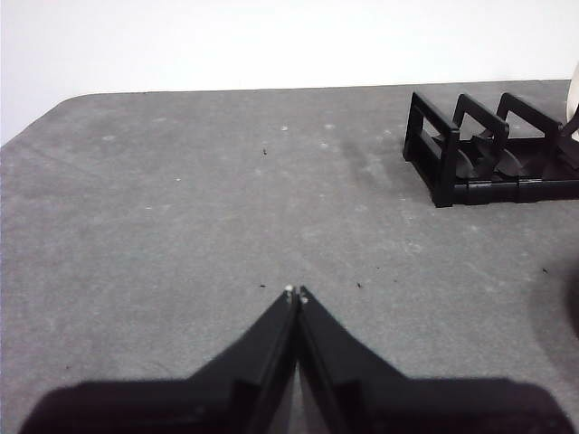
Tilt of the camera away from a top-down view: 57°
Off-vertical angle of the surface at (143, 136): 90°
